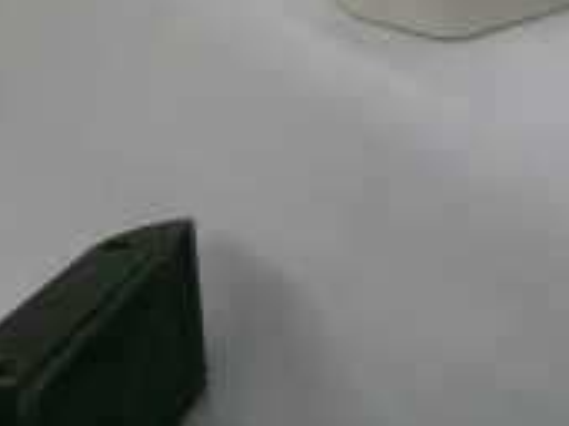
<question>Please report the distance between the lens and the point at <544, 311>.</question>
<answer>Approx. 9.9 cm.</answer>
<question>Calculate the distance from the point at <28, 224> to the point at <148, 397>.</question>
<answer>Approx. 5.2 cm.</answer>
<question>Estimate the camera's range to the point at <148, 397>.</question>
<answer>Approx. 8.0 cm.</answer>
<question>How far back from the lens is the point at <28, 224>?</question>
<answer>Approx. 12.2 cm.</answer>
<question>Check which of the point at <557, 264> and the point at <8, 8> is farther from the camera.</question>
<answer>The point at <8, 8>.</answer>
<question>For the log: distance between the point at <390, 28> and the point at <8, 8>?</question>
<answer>Approx. 7.1 cm.</answer>
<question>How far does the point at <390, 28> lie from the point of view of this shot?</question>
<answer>Approx. 12.6 cm.</answer>
